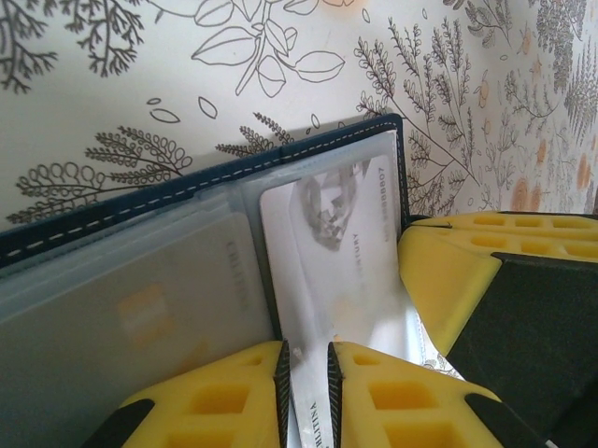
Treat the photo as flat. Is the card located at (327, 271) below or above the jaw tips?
above
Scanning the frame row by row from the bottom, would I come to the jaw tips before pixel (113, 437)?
no
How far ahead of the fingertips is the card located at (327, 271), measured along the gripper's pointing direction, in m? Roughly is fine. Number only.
0.02
